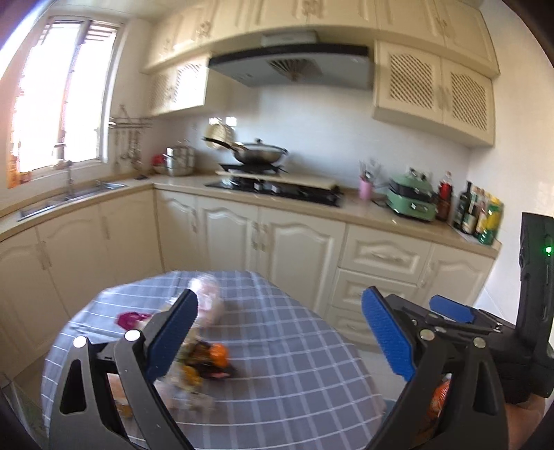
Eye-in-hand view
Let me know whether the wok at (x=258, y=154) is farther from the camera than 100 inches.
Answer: No.
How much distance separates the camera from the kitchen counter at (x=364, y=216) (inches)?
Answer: Depth: 33.8 inches.
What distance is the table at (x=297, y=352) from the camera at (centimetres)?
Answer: Approximately 31.1 centimetres.
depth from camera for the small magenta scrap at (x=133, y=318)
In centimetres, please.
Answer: 27.7 centimetres, roughly.
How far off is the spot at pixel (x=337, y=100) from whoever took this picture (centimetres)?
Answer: It's roughly 119.1 centimetres from the lens.
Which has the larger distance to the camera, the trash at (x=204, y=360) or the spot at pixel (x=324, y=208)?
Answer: My answer is the spot at pixel (x=324, y=208).
